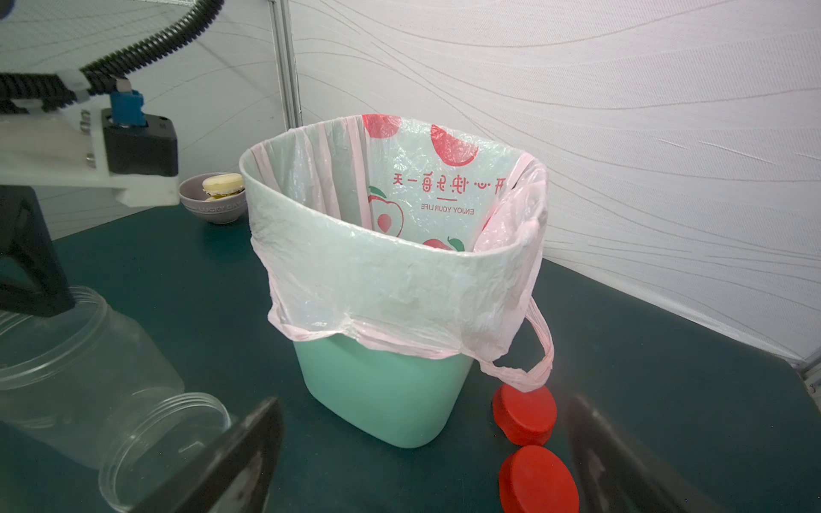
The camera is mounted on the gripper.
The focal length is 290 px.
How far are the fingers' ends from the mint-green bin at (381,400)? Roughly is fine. Roughly 19 centimetres.
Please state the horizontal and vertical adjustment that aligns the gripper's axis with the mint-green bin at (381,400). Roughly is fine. Left by 4 centimetres / down by 15 centimetres.
